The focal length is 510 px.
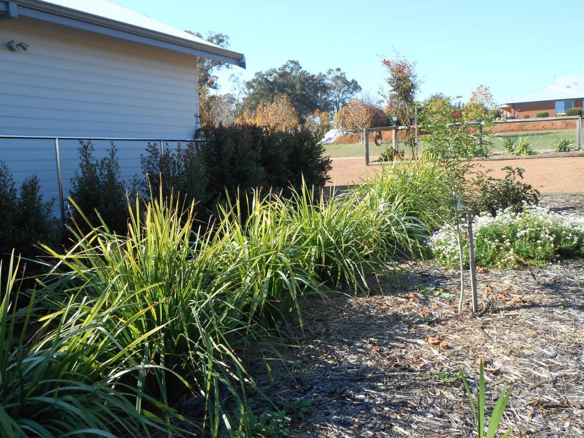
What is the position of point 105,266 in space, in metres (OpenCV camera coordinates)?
(-1.12, 0.29, 3.07)

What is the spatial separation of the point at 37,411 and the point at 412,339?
7.87 ft

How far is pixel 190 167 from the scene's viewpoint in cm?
644

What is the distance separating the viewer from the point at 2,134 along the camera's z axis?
24.1 ft

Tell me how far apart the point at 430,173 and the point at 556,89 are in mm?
61150

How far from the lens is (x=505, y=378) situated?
303 cm

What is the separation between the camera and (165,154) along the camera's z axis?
6.70 meters

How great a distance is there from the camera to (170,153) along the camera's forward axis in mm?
7898

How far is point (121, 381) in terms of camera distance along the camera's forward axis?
2889 mm

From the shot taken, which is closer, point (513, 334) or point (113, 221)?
point (513, 334)

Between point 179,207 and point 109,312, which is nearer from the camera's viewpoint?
point 109,312

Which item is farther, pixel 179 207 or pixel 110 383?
pixel 179 207

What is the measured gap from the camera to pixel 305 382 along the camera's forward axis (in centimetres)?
308

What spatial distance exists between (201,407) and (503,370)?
6.01 ft

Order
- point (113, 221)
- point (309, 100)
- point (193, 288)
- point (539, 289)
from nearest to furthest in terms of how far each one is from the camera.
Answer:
point (193, 288)
point (539, 289)
point (113, 221)
point (309, 100)

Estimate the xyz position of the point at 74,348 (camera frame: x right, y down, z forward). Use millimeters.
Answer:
(-1111, 661, 2607)

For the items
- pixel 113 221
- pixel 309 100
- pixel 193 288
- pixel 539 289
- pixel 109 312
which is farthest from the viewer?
pixel 309 100

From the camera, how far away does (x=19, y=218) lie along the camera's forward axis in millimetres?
4664

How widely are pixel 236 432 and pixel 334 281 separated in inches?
94.1

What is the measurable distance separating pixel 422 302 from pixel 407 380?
1369 mm

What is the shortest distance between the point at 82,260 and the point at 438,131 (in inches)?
140

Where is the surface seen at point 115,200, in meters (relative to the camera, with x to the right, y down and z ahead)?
(-1.99, -0.21, 5.74)

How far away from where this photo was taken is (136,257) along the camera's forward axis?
3314 mm
